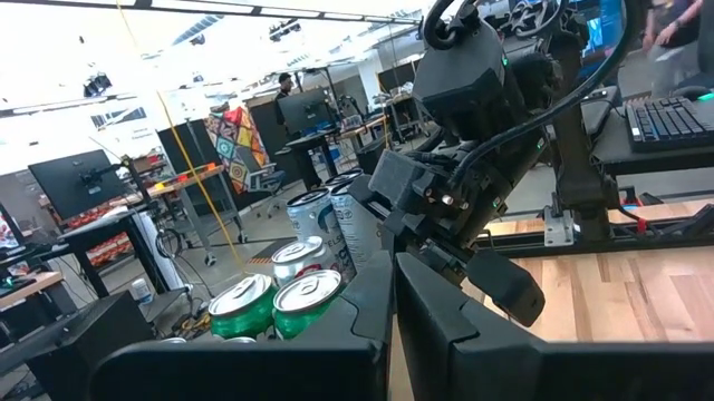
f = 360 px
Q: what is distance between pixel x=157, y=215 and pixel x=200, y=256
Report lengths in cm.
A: 92.2 centimetres
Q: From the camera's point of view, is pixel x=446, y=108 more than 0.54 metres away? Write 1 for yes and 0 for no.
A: 0
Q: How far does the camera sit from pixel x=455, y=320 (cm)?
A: 6.5 centimetres
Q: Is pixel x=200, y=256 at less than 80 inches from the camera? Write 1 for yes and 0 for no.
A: 0
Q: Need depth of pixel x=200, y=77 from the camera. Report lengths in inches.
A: 199.2 inches
